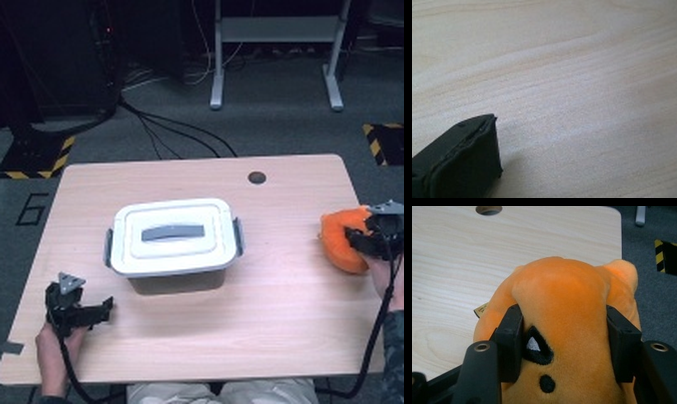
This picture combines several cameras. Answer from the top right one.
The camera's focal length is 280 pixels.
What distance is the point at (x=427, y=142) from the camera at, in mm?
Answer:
117 mm
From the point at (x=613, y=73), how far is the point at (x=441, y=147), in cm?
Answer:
7.4 cm
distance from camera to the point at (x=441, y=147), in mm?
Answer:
74 mm
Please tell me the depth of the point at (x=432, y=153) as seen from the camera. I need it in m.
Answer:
0.072 m
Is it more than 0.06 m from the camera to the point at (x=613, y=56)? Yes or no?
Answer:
Yes
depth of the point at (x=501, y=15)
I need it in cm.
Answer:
14.6 cm
